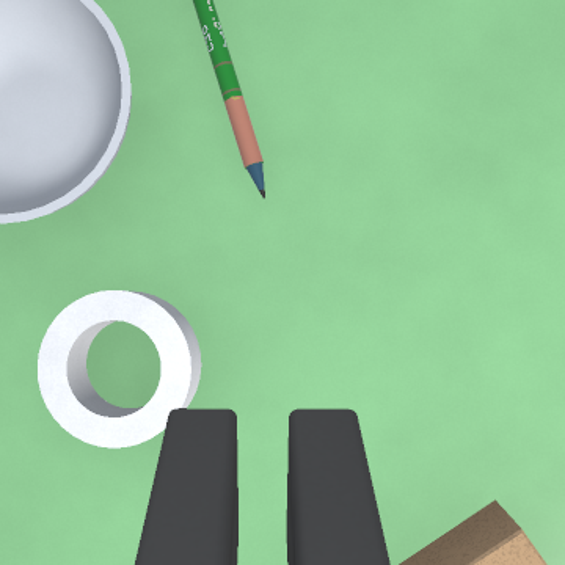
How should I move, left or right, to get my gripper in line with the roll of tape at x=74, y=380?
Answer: The roll of tape is positioned to the gripper's left.
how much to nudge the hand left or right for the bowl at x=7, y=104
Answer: Lining my fingers up with the bowl takes a sideways move of 9.3 cm left.
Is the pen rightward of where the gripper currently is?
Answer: No.
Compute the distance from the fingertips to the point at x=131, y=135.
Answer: Distance from the claw tips to the point at x=131, y=135 is estimated at 17.5 cm.
